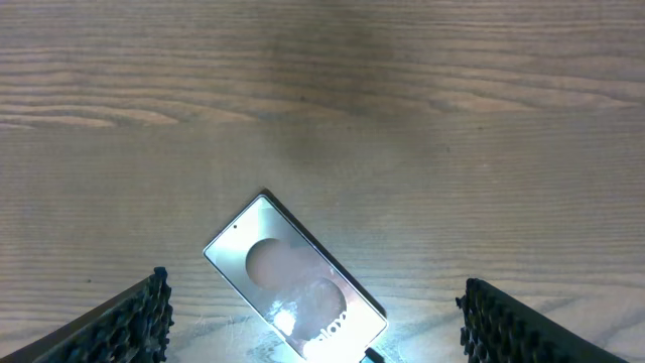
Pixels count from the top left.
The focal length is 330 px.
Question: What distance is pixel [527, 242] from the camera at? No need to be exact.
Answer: 31 centimetres

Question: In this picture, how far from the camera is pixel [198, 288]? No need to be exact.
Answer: 30 centimetres

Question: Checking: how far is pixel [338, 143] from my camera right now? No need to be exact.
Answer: 31 centimetres

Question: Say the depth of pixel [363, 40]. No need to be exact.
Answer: 32 centimetres

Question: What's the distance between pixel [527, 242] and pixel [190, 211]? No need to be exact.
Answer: 32 centimetres

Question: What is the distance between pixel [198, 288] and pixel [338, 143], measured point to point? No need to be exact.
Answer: 19 centimetres

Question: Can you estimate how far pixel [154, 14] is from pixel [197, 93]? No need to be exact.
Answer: 9 centimetres

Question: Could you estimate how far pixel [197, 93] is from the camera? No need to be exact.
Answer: 31 centimetres

